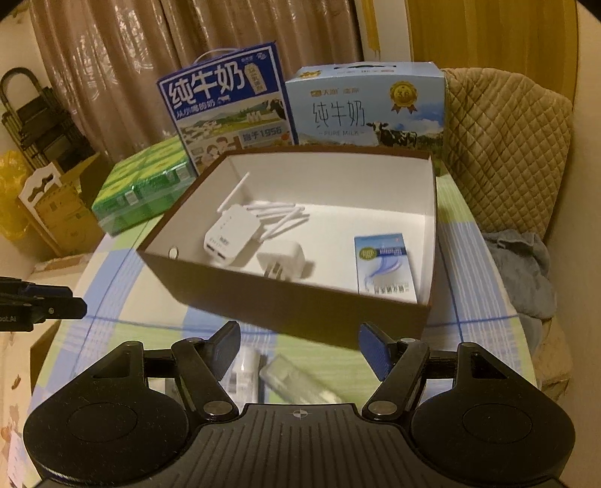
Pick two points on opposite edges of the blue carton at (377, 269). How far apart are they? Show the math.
Real size ≈ 6.3 cm
Edge pixels: (356, 271), (410, 266)
Apparent size = sqrt((410 - 356)^2 + (271 - 266)^2) = 54 px
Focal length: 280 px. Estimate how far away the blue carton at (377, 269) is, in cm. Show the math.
Distance = focal length * real size / apparent size = 280 * 6.3 / 54 = 32.7 cm
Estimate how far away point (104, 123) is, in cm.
121.0
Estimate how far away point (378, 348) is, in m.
0.096
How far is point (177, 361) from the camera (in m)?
0.074
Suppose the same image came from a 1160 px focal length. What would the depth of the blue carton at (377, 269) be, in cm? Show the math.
Distance = focal length * real size / apparent size = 1160 * 6.3 / 54 = 135.3 cm
